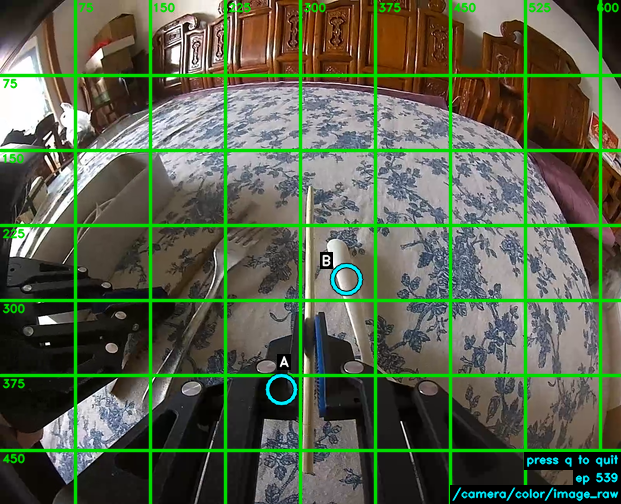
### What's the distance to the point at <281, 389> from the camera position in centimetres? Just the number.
7

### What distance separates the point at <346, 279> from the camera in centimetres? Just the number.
16

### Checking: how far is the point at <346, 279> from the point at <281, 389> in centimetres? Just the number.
10

